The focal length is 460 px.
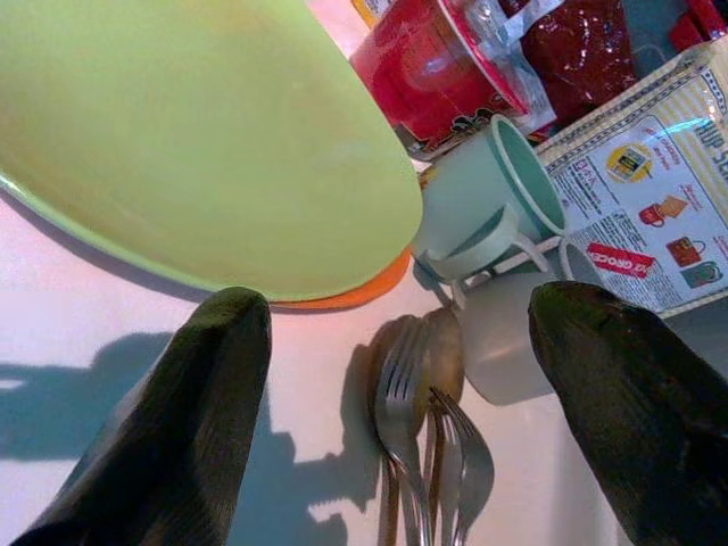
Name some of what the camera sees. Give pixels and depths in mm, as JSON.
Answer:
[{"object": "green mug", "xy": [484, 199], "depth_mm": 264}]

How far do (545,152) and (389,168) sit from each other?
0.149m

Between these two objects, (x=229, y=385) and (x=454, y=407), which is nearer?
(x=229, y=385)

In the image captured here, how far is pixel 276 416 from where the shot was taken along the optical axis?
0.169 meters

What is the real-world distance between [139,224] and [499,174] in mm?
191

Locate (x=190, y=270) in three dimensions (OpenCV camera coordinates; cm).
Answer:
(-5.0, 0.1, 13.9)

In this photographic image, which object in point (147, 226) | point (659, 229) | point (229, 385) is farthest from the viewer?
point (659, 229)

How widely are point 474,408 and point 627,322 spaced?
0.206 meters

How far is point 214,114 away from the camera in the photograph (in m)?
0.203

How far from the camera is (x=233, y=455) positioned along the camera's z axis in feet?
0.257

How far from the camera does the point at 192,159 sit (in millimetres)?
180

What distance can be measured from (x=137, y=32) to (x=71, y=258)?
4.32 inches

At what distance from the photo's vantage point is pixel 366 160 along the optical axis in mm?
274

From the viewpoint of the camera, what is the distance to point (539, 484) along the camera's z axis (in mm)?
273

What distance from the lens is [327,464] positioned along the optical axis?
17.6 centimetres

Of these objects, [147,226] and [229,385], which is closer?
[229,385]

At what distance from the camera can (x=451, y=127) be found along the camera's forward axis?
33.2 centimetres

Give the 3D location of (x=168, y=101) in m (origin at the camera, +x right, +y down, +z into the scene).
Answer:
(-0.077, -0.067, 0.187)
